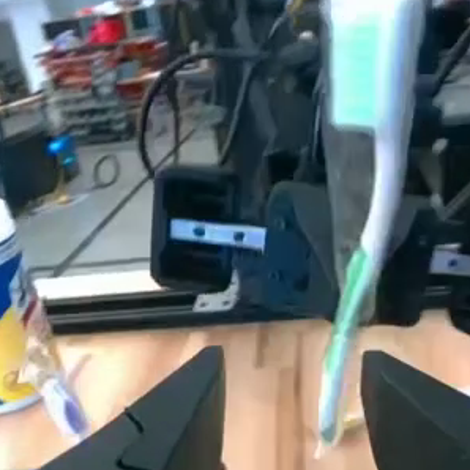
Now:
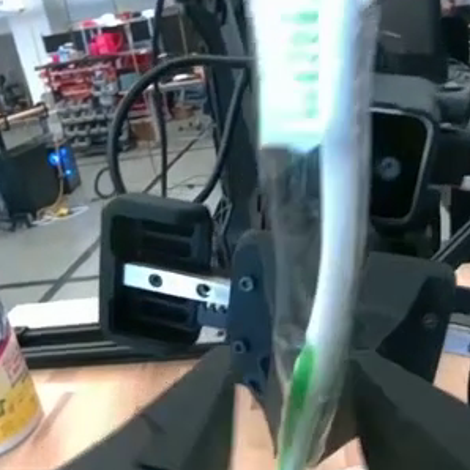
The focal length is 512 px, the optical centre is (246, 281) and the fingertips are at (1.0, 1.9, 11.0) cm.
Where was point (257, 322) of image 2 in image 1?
[291, 254]
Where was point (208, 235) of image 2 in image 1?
[238, 196]
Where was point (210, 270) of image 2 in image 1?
[242, 221]
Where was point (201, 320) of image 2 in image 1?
[233, 264]
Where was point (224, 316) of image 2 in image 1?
[255, 258]
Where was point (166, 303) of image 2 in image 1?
[205, 252]
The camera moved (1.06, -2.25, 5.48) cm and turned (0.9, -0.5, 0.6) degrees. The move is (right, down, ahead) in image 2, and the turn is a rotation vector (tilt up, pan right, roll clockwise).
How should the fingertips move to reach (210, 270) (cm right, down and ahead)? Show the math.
Same point in image 1: (242, 221)
Lens distortion: small
Without the rotation = (242, 221) rotated by (-0.9, 0.5, -0.6) degrees = (246, 229)
Shift in y = 229 - 270 = -41 px
Pixels from centre = 229 - 281 = -52 px
Depth = (focal length * move down - pixels from centre * move ahead) / shift = (512 * (-2.25) - (-52) * 5.48) / (-41) = (-1152 - (-284.96)) / (-41) = -867.04 / (-41) = 21.1 cm
Right of the camera = (x - centre x) * depth / focal length = (210 - 246) * 21.1 / 512 = -1.5 cm
Down from the camera = (y - centre y) * depth / focal length = (270 - 281) * 21.1 / 512 = -0.5 cm
From the fingertips = (right, down, depth) - fingertips = (-1.5, -0.5, 21.1) - (1.0, 1.9, 11.0) = (-2.5, -2.4, 10.1) cm
Between the fingers? no
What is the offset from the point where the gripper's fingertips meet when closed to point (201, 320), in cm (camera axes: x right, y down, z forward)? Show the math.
Same point in image 1: (233, 264)
Lens distortion: small
Without the rotation = (233, 264) rotated by (-0.9, 0.5, -0.6) degrees = (237, 272)
Shift in y = 272 - 320 = -48 px
Pixels from centre = 272 - 281 = -9 px
Depth = (focal length * move down - pixels from centre * move ahead) / shift = (512 * (-2.25) - (-9) * 5.48) / (-48) = (-1152 - (-49.32)) / (-48) = -1102.68 / (-48) = 23.0 cm
Right of the camera = (x - centre x) * depth / focal length = (201 - 246) * 23.0 / 512 = -2.0 cm
Down from the camera = (y - centre y) * depth / focal length = (320 - 281) * 23.0 / 512 = 1.8 cm
From the fingertips = (right, down, depth) - fingertips = (-2.0, 1.8, 23.0) - (1.0, 1.9, 11.0) = (-3.0, -0.1, 12.0) cm
Between the fingers? no
